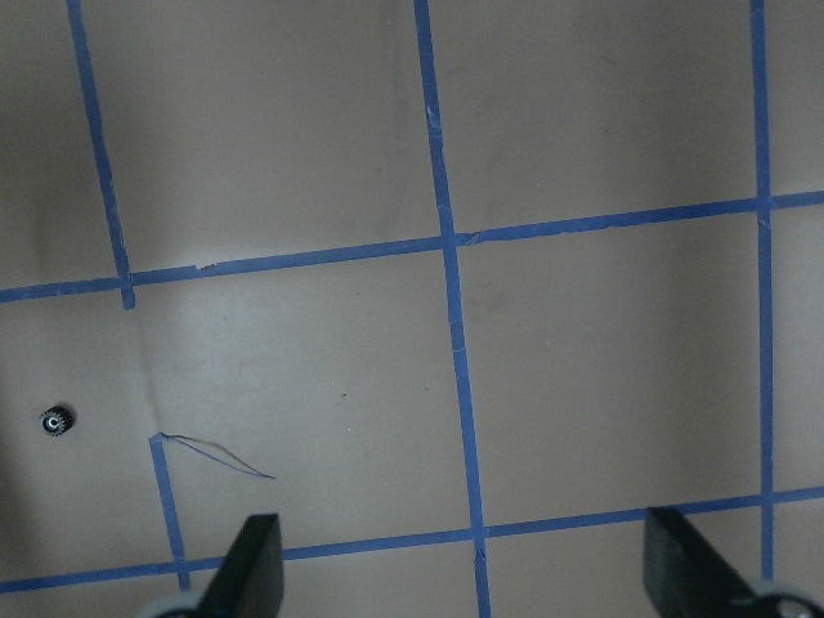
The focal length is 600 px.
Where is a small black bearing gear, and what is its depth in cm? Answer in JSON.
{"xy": [58, 419], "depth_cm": 46.3}
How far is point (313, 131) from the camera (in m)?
0.434
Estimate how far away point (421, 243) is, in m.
0.449
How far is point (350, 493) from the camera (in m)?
0.483
